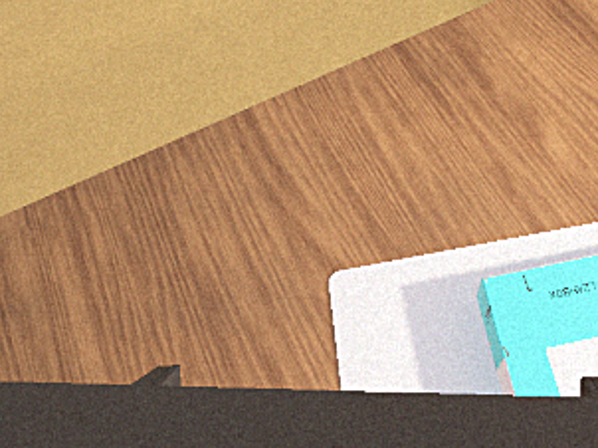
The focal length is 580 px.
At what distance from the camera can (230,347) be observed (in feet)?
1.33

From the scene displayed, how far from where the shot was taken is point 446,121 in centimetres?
44.7

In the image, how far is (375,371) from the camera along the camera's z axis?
1.239 feet

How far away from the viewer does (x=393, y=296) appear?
1.297ft

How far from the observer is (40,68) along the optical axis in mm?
1433

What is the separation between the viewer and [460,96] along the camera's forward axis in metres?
0.46

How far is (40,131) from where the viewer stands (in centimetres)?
134.9

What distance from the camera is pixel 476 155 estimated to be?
42.9 centimetres

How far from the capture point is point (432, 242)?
0.41m
